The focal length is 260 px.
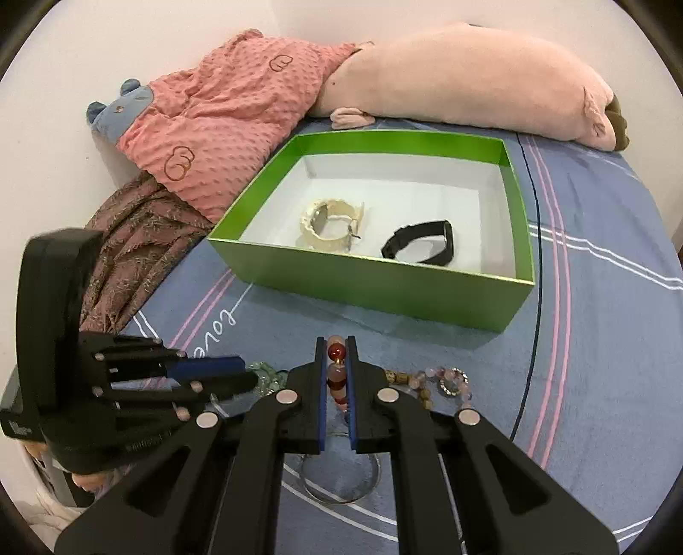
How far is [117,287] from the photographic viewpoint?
0.29m

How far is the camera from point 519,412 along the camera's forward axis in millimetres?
146

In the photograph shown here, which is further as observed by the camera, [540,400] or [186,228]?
[186,228]

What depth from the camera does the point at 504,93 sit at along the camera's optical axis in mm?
291

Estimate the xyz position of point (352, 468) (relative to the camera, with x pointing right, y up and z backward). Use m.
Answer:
(0.011, -0.138, -0.156)

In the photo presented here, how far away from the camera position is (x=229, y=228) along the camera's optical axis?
25.5cm

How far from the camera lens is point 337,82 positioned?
1.455ft

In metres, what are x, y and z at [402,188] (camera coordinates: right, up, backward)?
(0.084, 0.117, -0.319)

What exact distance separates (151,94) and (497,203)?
0.58 metres

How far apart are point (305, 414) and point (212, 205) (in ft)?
1.18

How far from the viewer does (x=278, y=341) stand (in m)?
0.23

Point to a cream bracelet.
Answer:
(331,224)

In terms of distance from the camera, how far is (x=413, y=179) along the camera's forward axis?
31.8 cm

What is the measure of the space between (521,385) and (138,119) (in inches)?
22.89

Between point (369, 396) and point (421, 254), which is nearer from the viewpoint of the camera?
point (369, 396)

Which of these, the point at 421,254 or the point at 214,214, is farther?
the point at 214,214

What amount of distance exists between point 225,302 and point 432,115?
18.24 inches

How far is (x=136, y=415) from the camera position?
82 mm

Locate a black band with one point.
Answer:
(427, 243)
